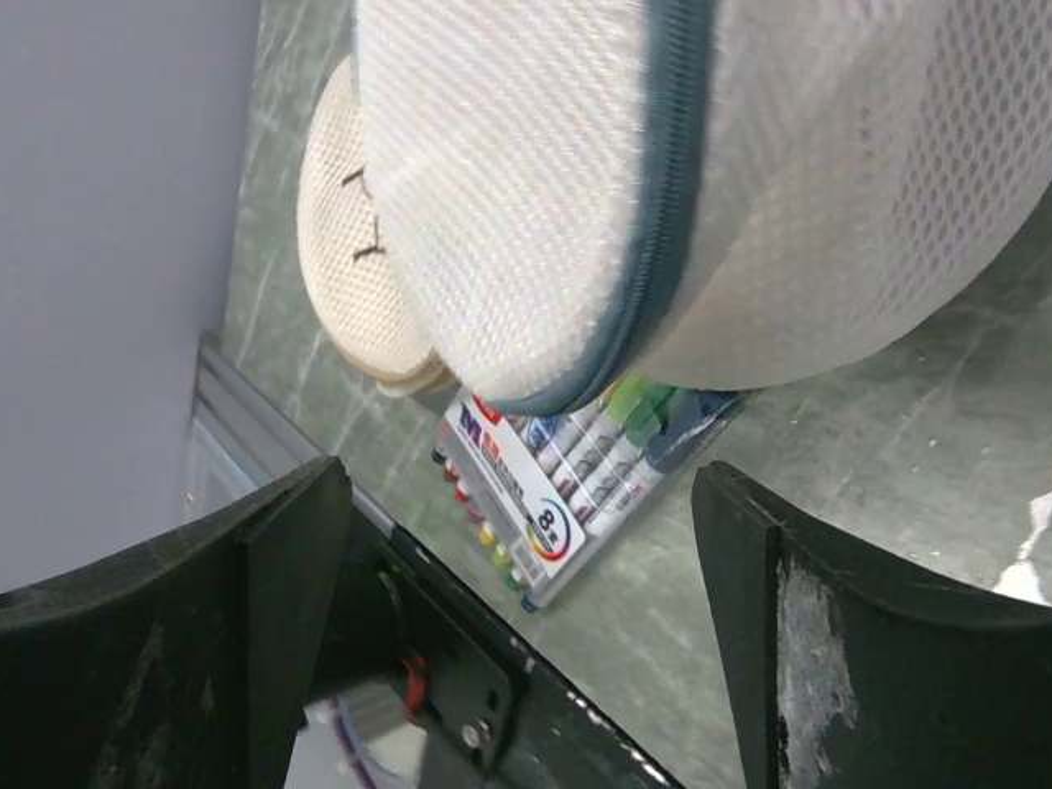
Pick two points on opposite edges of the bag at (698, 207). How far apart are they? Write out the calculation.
Real size ≈ 17.0 cm
Edge pixels: (377, 207), (1033, 207)
Apparent size = 1033 - 377 = 656 px
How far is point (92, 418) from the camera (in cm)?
52.4
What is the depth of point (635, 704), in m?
0.284
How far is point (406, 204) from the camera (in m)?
0.206
